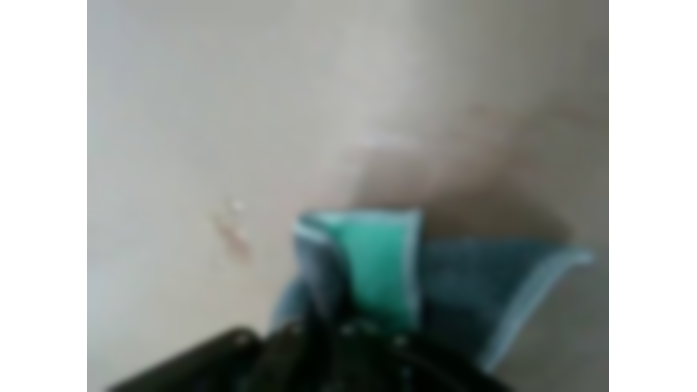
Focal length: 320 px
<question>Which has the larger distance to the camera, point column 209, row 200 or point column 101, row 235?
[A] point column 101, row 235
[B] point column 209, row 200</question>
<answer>A</answer>
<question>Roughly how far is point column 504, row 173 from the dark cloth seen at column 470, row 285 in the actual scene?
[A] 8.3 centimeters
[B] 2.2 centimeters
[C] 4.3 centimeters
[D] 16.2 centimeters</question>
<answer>C</answer>
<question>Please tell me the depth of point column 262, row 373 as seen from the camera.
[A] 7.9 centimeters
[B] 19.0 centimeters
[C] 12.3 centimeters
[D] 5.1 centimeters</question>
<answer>A</answer>
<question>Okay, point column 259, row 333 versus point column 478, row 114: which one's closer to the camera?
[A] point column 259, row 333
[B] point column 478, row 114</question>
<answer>B</answer>
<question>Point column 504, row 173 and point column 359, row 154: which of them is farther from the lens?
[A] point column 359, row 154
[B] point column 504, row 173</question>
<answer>A</answer>
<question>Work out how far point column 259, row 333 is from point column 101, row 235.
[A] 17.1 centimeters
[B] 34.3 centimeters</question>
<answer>A</answer>
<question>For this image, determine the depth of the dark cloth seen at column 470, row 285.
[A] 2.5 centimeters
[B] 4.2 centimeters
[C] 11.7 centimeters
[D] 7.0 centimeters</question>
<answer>C</answer>
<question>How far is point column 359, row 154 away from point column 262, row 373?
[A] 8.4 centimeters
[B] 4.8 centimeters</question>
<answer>A</answer>
